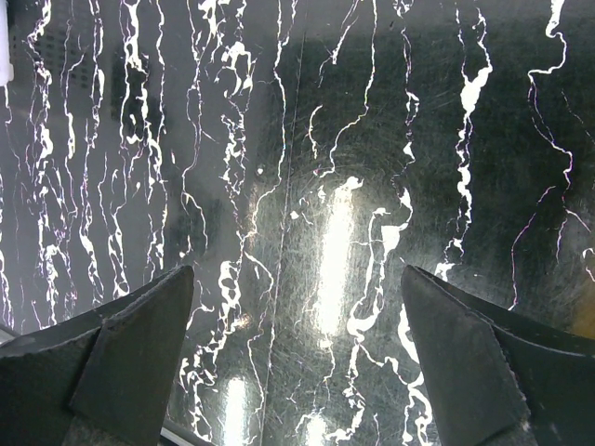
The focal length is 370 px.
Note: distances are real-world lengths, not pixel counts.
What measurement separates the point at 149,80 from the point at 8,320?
46.3 cm

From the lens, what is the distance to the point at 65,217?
452mm

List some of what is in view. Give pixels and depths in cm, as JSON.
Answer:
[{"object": "tabletop", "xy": [325, 232], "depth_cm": 28.8}, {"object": "desk", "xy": [335, 139], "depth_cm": 27.5}]

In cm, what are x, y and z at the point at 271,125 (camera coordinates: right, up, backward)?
(-2.4, 8.3, -29.9)

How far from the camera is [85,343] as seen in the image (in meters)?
0.075

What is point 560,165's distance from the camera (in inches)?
8.36

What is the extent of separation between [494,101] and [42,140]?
504 millimetres

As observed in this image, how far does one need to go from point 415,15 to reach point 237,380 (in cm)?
33.9

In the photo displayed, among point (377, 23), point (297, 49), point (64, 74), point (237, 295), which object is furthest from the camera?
point (64, 74)

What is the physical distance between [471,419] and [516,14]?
0.752 ft

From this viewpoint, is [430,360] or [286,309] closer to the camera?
[430,360]

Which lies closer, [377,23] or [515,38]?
[515,38]

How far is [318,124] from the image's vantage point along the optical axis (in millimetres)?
280

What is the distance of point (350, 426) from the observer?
0.982 feet

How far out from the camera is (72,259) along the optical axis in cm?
45.6

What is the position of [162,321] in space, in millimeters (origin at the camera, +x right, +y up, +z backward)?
(-44, -30, -115)

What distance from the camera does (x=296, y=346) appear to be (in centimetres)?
31.5

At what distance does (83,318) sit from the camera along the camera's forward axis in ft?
0.300
